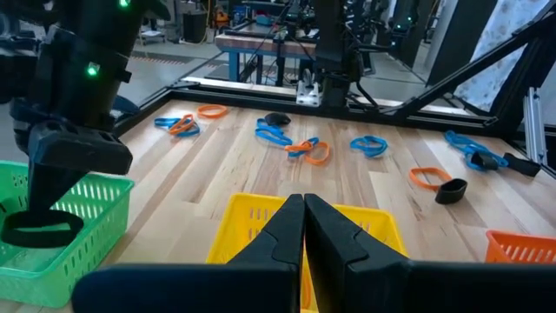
Prompt: At what distance from the camera does the spot at pixel <178, 203> appear? Measure in millimeters.
Response: It's roughly 337 mm from the lens.

Prompt: Please tell me the depth of the spot at pixel <252, 102> as seen from the camera. Measure in millimeters.
Response: That's 619 mm.

Prompt: Distance of the spot at pixel <201, 49> from the lens? Measure in millimeters.
Response: 5063 mm from the camera.

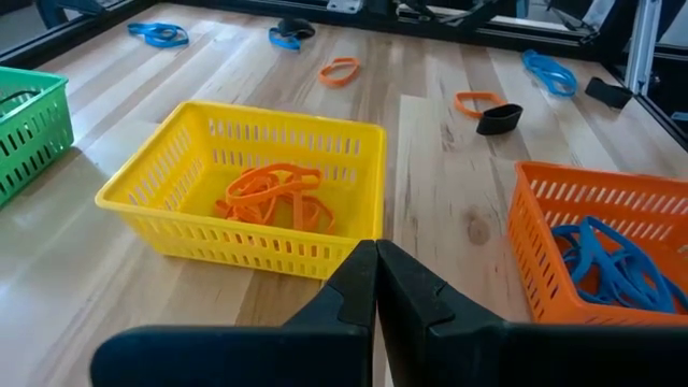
Prompt: At what distance from the camera does the spot at pixel <133, 76> appear? Measure in millimeters.
Response: It's roughly 390 mm from the lens.

Prompt: Please tell me the depth of the spot at pixel <595, 255> as seen from the camera. Measure in millimeters.
Response: That's 218 mm.

Prompt: Distance of the spot at pixel <53, 149> from the lens? Measure in millimeters.
Response: 272 mm from the camera.

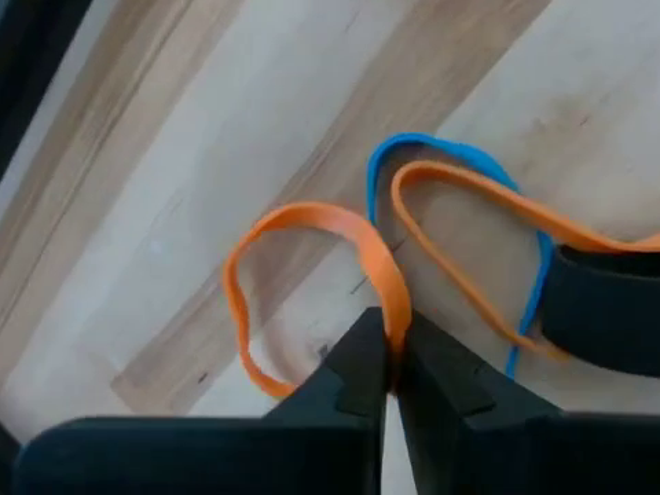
Prompt: At what distance from the camera does the spot at pixel <88, 462> appear? Measure in millimeters.
Response: It's roughly 36 mm from the lens.

Prompt: Please tell me the depth of the spot at pixel <98, 299> as seen from the camera. Measure in millimeters.
Response: That's 141 mm.

Prompt: Distance of the spot at pixel <435, 360> from the lens? Measure in millimeters.
Response: 74 mm from the camera.

